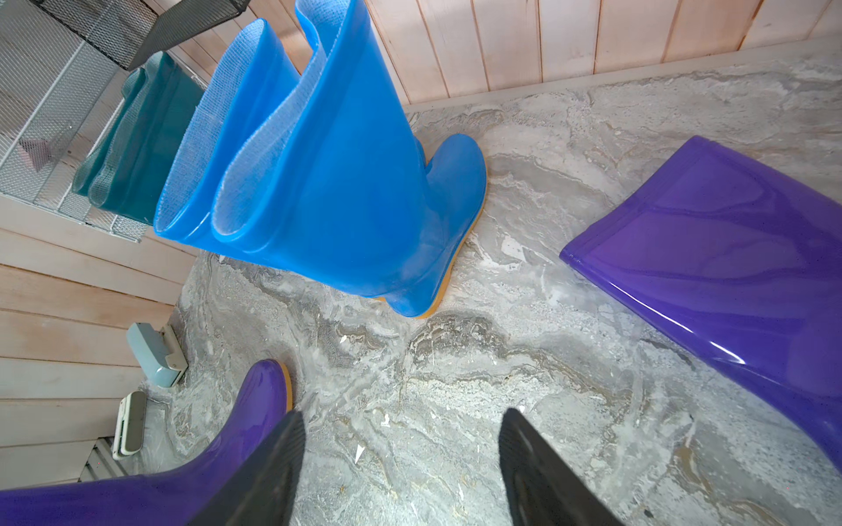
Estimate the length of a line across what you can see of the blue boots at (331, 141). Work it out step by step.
True span ≈ 29.7 cm
Edge pixels: (201, 99), (485, 191)
Span in pixels = √((485 - 201)² + (191 - 99)²) = 299 px
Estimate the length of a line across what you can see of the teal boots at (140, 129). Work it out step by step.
True span ≈ 15.8 cm
Edge pixels: (108, 211), (170, 56)
Span in pixels = √((170 - 108)² + (211 - 56)²) = 167 px
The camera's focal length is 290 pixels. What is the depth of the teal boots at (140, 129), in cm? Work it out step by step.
Depth = focal length · true span / span in pixels = 290 · 15.8 / 167 = 27.4 cm
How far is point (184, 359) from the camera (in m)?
0.567
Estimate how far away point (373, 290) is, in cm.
27.0
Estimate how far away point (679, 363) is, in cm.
25.2
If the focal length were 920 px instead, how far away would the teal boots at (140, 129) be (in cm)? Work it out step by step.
Depth = focal length · true span / span in pixels = 920 · 15.8 / 167 = 87.0 cm
